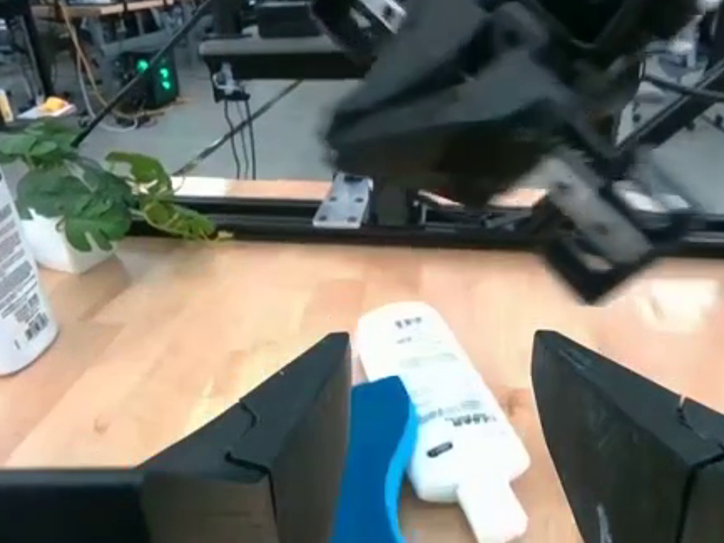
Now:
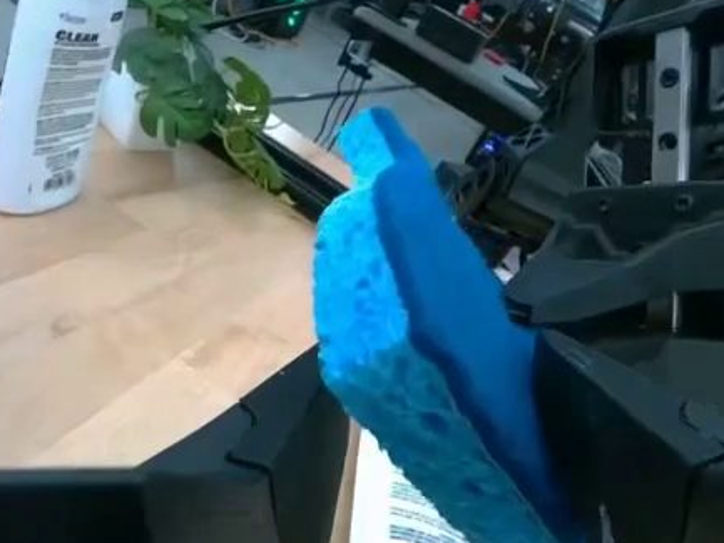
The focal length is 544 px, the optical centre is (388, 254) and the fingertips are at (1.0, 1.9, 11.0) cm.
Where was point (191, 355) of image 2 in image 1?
[210, 390]
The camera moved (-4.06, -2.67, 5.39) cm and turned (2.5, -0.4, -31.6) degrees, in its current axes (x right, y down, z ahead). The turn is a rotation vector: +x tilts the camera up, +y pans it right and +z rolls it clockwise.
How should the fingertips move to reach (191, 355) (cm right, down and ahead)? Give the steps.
Same point in image 1: (210, 390)
Lens distortion: small
Without the rotation = (210, 390) rotated by (-2.5, 0.4, 31.6) degrees = (161, 300)
Shift in y = 300 − 355 = -55 px
Pixels from centre = 300 − 254 = 46 px
Depth = (focal length × move down − pixels from centre × move ahead) ÷ shift = (544 × (-2.67) − 46 × 5.39) ÷ (-55) = (-1452.48 − 247.94) ÷ (-55) = -1700.42 ÷ (-55) = 30.9 cm
Right of the camera = (x − centre x) × depth ÷ focal length = (191 − 388) × 30.9 ÷ 544 = -11.2 cm
Down from the camera = (y − centre y) × depth ÷ focal length = (355 − 254) × 30.9 ÷ 544 = 5.7 cm
From the fingertips = (right, down, depth) − fingertips = (-11.2, 5.7, 30.9) − (1.0, 1.9, 11.0) = (-12.2, 3.8, 19.9) cm
Is that point where the fingertips would close? no
